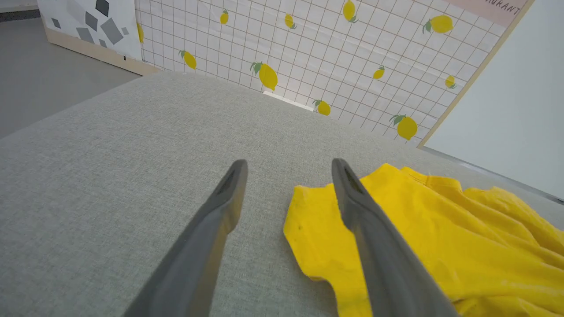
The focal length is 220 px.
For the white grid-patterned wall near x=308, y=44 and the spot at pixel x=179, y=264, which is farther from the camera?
I think the white grid-patterned wall near x=308, y=44.
